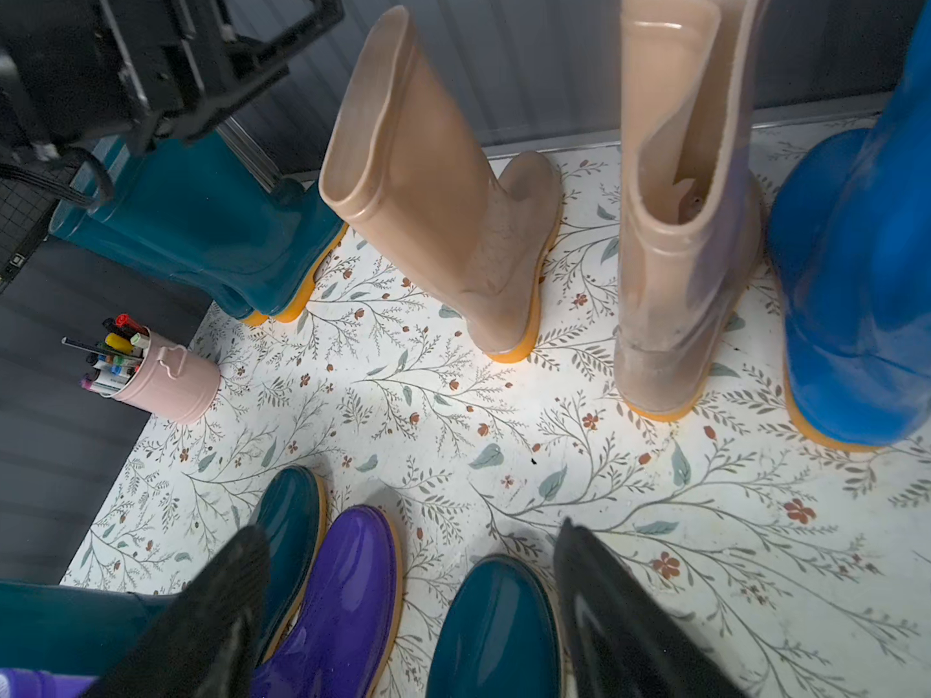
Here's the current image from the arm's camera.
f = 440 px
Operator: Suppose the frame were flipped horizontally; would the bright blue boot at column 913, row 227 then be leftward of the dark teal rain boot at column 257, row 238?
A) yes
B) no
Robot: A) yes
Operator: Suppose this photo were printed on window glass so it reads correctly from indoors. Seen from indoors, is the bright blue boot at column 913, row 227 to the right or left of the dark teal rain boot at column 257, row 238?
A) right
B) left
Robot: A) right
